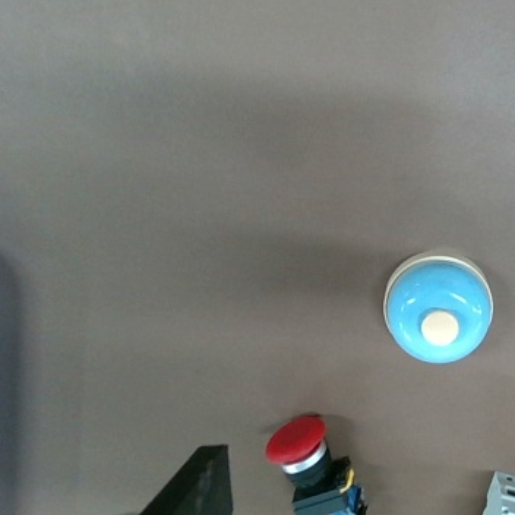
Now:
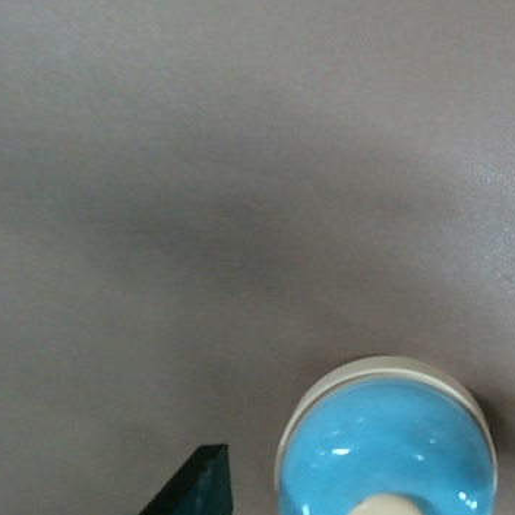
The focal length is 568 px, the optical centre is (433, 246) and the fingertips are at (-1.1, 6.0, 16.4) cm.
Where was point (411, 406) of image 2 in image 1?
[441, 271]
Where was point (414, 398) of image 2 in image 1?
[441, 268]
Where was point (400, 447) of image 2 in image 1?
[439, 291]
